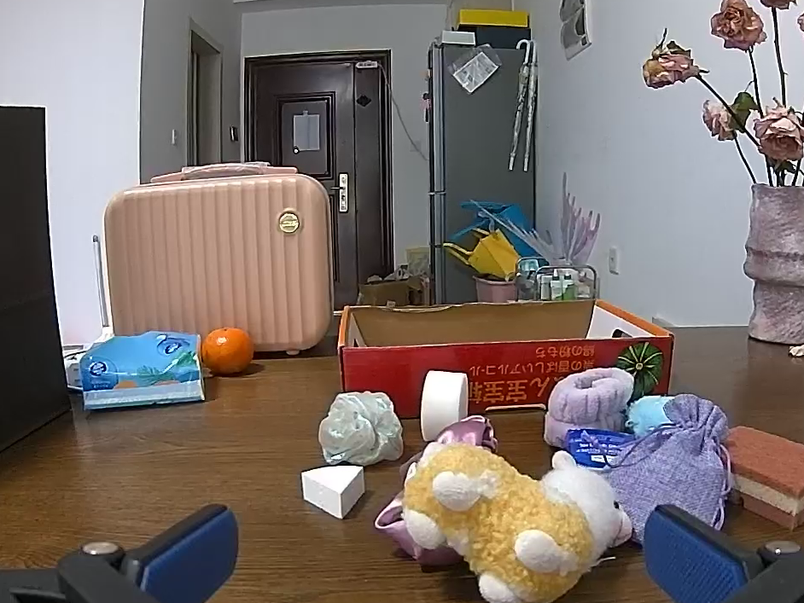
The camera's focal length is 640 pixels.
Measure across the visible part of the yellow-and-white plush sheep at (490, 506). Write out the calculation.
True size ≈ 10.4 cm
Edges: (416, 460), (591, 569)
Size in the image = sqrt((591 - 416)^2 + (569 - 460)^2) = 206 px
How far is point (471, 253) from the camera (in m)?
3.08
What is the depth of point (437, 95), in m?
3.16
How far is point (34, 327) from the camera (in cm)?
53.7
